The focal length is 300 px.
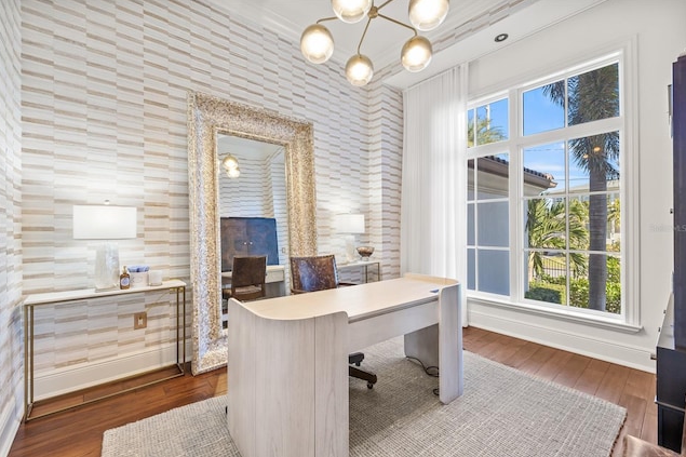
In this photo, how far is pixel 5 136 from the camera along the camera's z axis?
1.72m

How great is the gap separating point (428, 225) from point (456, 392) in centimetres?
217

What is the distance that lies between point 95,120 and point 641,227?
4457 mm

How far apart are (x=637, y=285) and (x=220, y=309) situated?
362 centimetres

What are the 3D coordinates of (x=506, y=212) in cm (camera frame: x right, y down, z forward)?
(188, -19, 342)

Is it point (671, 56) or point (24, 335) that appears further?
point (671, 56)

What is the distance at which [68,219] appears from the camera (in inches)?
83.7

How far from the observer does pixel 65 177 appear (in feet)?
6.97

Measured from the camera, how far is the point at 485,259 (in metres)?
3.61

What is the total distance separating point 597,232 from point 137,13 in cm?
452

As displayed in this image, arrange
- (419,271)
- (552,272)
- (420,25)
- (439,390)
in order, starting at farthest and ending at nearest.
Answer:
(419,271) > (552,272) > (439,390) > (420,25)

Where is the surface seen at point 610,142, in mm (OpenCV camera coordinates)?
(2488, -804, 2752)

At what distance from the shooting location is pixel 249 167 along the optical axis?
9.73ft

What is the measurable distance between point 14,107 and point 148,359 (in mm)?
1988

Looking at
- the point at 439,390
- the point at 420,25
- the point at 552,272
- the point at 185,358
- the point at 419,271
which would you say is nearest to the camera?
the point at 420,25

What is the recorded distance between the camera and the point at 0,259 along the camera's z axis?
62.5 inches

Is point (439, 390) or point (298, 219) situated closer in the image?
point (439, 390)

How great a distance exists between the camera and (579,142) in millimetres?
2947

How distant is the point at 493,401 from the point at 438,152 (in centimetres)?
277

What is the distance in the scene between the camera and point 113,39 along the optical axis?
90.8 inches

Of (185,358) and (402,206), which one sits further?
(402,206)

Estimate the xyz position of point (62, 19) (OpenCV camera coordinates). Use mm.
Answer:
(-2021, -1500, 2119)

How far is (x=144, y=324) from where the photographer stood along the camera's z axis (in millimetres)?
2434
